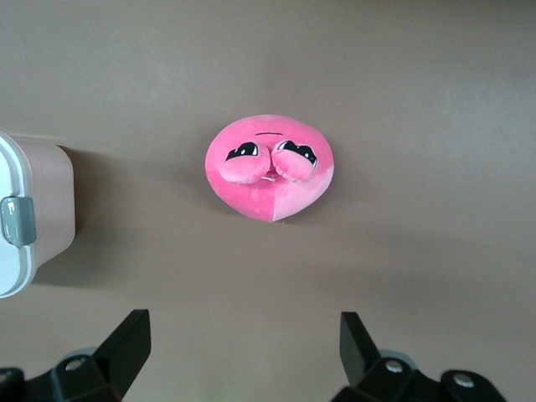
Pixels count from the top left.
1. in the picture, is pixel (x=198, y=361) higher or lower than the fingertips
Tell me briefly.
In the picture, pixel (x=198, y=361) appears lower than the fingertips.
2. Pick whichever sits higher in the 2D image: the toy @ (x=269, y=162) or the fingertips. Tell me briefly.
The toy @ (x=269, y=162) is higher in the 2D image.
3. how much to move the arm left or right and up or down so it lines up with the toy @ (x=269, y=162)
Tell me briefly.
Shift it 1.2 centimetres right and 8.0 centimetres up.
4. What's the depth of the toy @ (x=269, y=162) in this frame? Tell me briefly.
Roughly 37.1 centimetres from the viewpoint.
